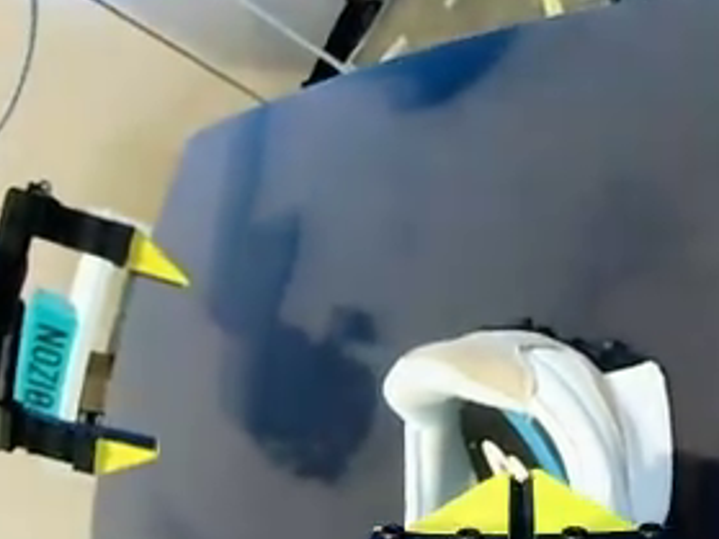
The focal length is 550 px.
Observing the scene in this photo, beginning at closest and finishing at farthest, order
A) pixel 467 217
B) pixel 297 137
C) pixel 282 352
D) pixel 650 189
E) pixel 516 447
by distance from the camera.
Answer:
pixel 516 447 → pixel 650 189 → pixel 467 217 → pixel 282 352 → pixel 297 137

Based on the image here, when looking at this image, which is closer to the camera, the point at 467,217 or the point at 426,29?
the point at 467,217

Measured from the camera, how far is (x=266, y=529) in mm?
417

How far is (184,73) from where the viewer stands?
197.7cm

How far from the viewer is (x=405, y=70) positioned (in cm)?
47.4

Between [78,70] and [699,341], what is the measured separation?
2.088m

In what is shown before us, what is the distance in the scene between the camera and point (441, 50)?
44.3 cm

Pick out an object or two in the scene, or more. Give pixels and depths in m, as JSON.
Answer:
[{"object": "shoe", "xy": [524, 403], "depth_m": 0.168}]

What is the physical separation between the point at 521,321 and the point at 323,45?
91.03 inches

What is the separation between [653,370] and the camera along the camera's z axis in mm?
218

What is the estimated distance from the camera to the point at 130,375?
790 millimetres

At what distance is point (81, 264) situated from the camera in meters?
1.774

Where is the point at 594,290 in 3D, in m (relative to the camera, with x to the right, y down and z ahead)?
(0.121, 0.011, 0.264)

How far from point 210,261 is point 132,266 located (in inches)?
15.77

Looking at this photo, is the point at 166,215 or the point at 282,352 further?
the point at 166,215

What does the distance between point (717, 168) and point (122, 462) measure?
34.6cm

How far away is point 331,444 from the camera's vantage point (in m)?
0.384

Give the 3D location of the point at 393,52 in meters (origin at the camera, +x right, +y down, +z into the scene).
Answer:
(0.097, -0.854, 2.053)
